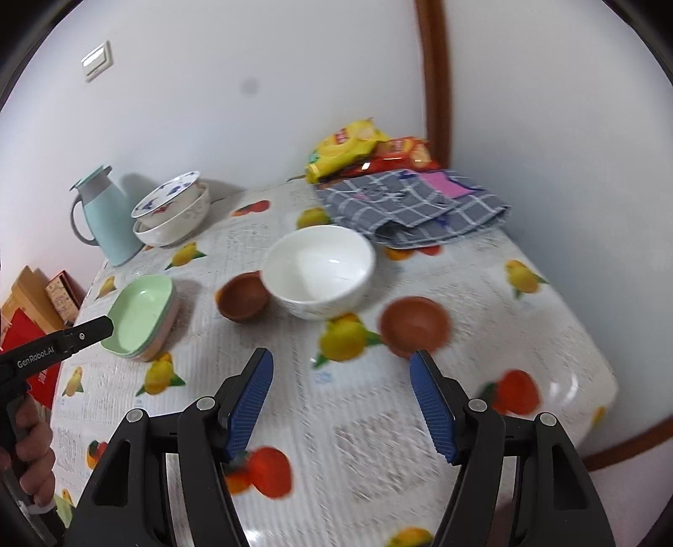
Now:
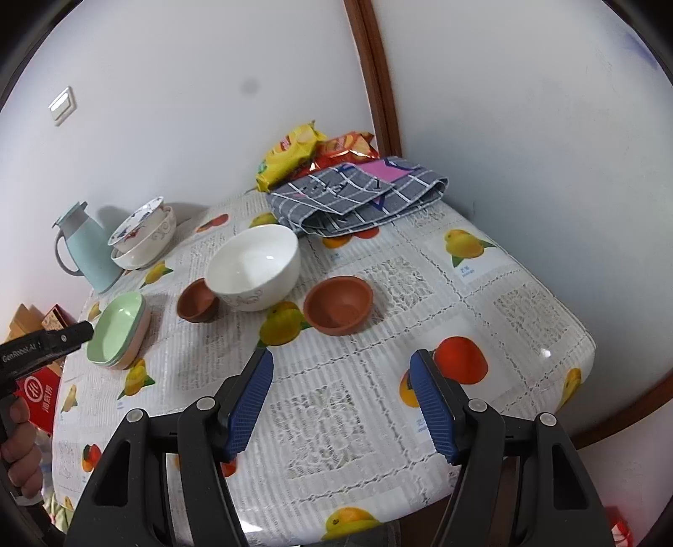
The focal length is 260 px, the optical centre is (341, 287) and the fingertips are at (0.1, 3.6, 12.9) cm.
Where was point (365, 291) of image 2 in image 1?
[439, 316]
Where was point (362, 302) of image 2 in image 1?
[435, 327]
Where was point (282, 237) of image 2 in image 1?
[351, 243]
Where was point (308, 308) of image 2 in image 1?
[381, 326]
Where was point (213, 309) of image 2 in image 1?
[263, 310]
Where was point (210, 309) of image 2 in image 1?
[261, 311]
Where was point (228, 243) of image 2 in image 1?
[285, 239]
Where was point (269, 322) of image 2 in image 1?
[330, 334]
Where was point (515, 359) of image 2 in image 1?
[560, 394]
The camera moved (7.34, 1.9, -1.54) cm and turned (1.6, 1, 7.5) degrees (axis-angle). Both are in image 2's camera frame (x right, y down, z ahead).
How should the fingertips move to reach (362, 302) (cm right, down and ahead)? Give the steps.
In image 1: (435, 327)
Lens distortion: too large to triangulate
Depth ≈ 26.4 cm
Right of the camera = (x - centre x) · depth / focal length = (362 - 341) · 26.4 / 260 = 2.1 cm
Down from the camera = (y - centre y) · depth / focal length = (302 - 287) · 26.4 / 260 = 1.5 cm
Offset = (right, down, depth) - fingertips = (2.1, 1.5, 26.4) - (0.1, 3.6, 12.9) = (2.0, -2.1, 13.5) cm
Between the fingers? no
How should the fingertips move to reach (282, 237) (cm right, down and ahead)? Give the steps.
In image 1: (351, 243)
Lens distortion: small
Without the rotation = (351, 243) rotated by (-1.6, -1, -7.5) degrees = (341, 250)
Disparity in x = 341 - 282 = 59 px
Pixels from centre = 341 - 341 = 0 px
Depth = (focal length · move right - pixels from centre · move ahead) / disparity = (260 · 7.34 - 0 · (-1.54)) / 59 = (1908.4 - 0) / 59 = 1908.4 / 59 = 32.3 cm
Right of the camera ≈ -7.6 cm
Down from the camera ≈ -6.3 cm
Offset = (right, down, depth) - fingertips = (-7.6, -6.3, 32.3) - (0.1, 3.6, 12.9) = (-7.7, -9.9, 19.4) cm
Between the fingers? no
